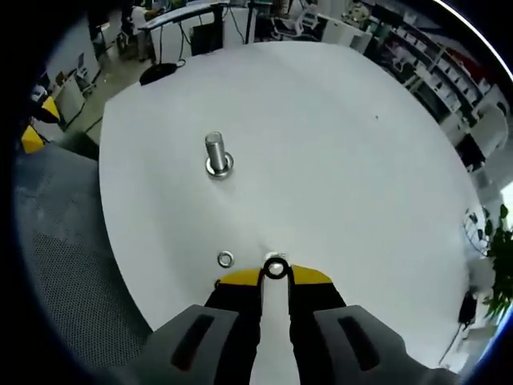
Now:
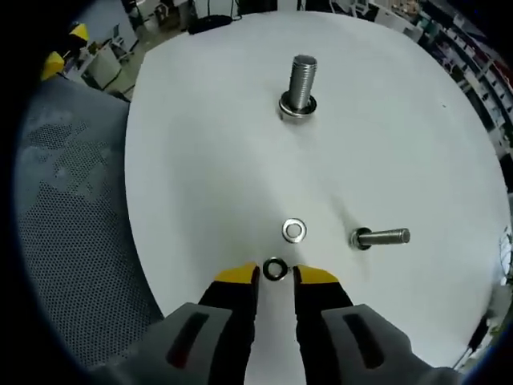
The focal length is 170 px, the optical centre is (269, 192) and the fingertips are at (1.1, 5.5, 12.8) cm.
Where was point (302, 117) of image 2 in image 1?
[224, 174]
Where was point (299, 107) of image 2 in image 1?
[219, 168]
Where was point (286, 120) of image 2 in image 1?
[214, 177]
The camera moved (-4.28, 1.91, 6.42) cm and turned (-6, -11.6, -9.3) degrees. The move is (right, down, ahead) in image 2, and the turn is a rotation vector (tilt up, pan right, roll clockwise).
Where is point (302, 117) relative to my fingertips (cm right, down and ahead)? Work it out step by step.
In image 1: (224, 174)
Lens distortion: too large to triangulate
Depth: about 14.1 cm
Right of the camera: about 3.0 cm
Down from the camera: about -6.8 cm
Offset = (right, down, depth) - fingertips = (3.0, -6.8, 14.1) - (1.1, 5.5, 12.8) = (1.9, -12.3, 1.3) cm
Between the fingers? no
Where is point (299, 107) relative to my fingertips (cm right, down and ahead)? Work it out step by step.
In image 1: (219, 168)
Lens distortion: too large to triangulate
Depth: about 13.5 cm
Right of the camera: about 2.7 cm
Down from the camera: about -7.5 cm
Offset = (right, down, depth) - fingertips = (2.7, -7.5, 13.5) - (1.1, 5.5, 12.8) = (1.6, -13.0, 0.7) cm
Between the fingers? no
